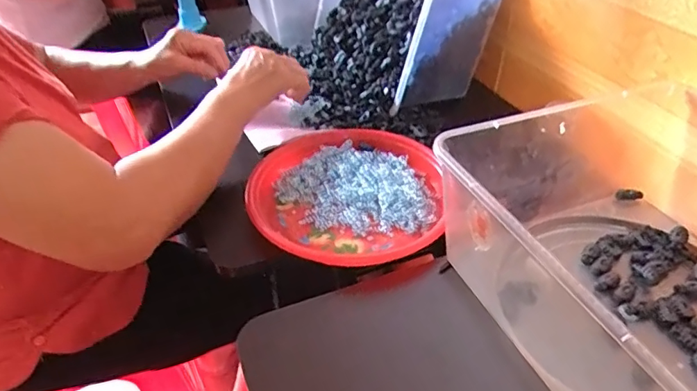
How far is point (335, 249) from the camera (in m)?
0.570
